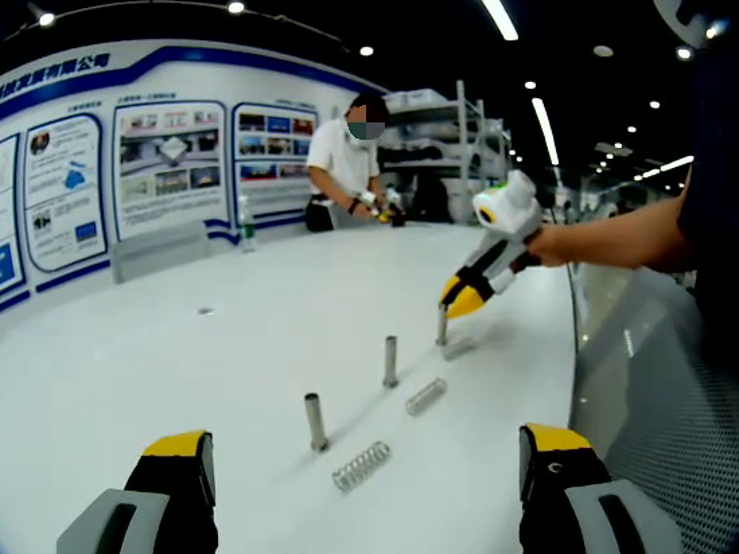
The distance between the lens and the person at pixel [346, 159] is 149.6 cm.
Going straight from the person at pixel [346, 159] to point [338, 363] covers 139.3 cm.
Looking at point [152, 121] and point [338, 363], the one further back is point [152, 121].
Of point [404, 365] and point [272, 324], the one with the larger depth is point [272, 324].
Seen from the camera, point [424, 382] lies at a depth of 29.8 cm.
